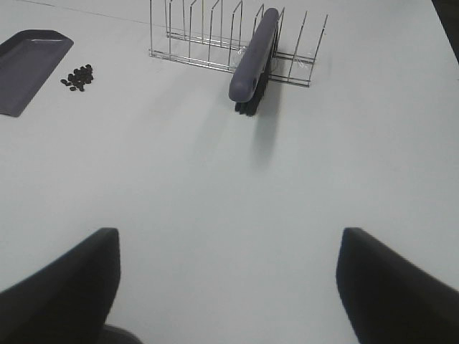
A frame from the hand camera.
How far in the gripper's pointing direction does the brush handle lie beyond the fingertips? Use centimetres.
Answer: 29.4 centimeters
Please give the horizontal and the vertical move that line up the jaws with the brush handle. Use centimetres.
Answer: right 2.0 centimeters, up 0.8 centimeters
